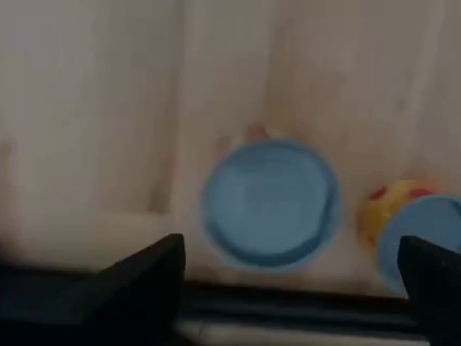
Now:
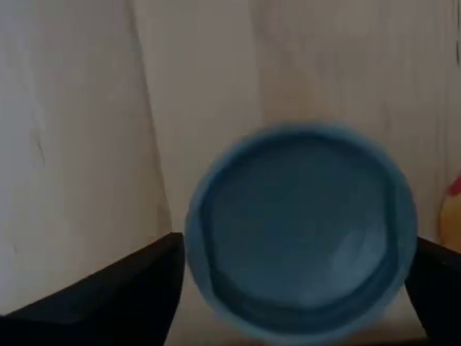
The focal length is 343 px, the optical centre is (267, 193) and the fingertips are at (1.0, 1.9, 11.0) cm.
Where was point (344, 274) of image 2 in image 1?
[288, 239]
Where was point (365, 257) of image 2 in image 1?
[304, 232]
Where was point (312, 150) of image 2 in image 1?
[288, 153]
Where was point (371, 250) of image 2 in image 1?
[309, 228]
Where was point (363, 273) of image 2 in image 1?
[299, 241]
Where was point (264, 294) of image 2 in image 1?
[238, 236]
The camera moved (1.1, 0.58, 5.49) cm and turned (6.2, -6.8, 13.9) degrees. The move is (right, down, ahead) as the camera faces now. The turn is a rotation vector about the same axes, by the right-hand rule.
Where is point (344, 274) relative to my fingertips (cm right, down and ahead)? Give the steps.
Same point in image 1: (288, 239)
Lens distortion: small
Without the rotation = (288, 239) rotated by (-6.2, 6.8, -13.9) degrees = (345, 267)
Disparity in y = 267 - 274 = -7 px, too small to triangulate
Depth: about 10.3 cm
Right of the camera = (x - centre x) * depth / focal length = (344 - 267) * 10.3 / 343 = 2.3 cm
Down from the camera = (y - centre y) * depth / focal length = (274 - 193) * 10.3 / 343 = 2.4 cm
Offset = (right, down, depth) - fingertips = (2.3, 2.4, 10.3) - (1.0, 1.9, 11.0) = (1.3, 0.5, -0.7) cm
Is that point where the fingertips would close? yes
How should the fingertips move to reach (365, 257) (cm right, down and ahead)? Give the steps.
Same point in image 1: (304, 232)
Lens distortion: small
Without the rotation = (304, 232) rotated by (-6.2, 6.8, -13.9) degrees = (360, 256)
Disparity in x = 360 - 365 = -5 px, too small to triangulate
Depth: about 10.1 cm
Right of the camera = (x - centre x) * depth / focal length = (365 - 267) * 10.1 / 343 = 2.9 cm
Down from the camera = (y - centre y) * depth / focal length = (257 - 193) * 10.1 / 343 = 1.9 cm
Offset = (right, down, depth) - fingertips = (2.9, 1.9, 10.1) - (1.0, 1.9, 11.0) = (1.9, 0.0, -0.9) cm
Is that point where the fingertips would close? yes
